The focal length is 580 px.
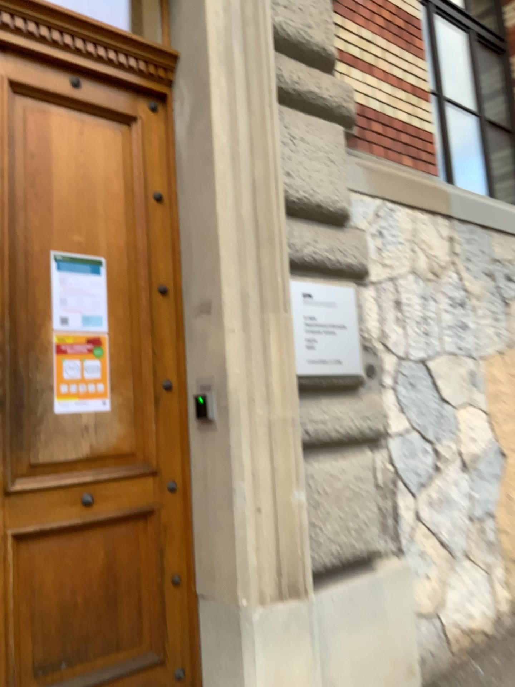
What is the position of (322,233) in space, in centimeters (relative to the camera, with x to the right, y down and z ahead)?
(30, -46, 261)

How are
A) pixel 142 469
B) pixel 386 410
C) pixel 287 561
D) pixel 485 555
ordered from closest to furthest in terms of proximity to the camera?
pixel 287 561 < pixel 142 469 < pixel 386 410 < pixel 485 555

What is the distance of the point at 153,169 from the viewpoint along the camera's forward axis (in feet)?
8.14

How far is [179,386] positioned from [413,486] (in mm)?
1303

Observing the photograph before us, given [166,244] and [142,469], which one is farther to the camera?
[166,244]

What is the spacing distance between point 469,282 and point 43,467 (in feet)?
8.48

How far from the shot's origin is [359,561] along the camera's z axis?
8.23ft

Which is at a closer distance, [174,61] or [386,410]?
[174,61]

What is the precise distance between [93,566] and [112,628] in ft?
0.78

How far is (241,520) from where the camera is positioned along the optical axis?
2.09 metres

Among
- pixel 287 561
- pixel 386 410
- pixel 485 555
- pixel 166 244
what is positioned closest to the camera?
pixel 287 561

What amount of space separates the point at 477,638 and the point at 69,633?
2079mm

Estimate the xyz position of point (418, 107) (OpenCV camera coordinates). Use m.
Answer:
(1.01, -1.43, 3.61)

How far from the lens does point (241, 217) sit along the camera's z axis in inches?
89.1

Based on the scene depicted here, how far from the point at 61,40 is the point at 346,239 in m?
1.44

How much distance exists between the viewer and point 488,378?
339cm

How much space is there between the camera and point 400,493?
277 cm

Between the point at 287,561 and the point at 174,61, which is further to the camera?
the point at 174,61

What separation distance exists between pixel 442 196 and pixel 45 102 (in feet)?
7.32

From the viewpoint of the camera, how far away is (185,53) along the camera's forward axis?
2.49m

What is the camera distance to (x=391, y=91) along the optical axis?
3.42 metres

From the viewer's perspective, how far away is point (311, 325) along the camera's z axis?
243 cm

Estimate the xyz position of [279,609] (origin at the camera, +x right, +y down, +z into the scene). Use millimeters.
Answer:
(81, 977, 2068)
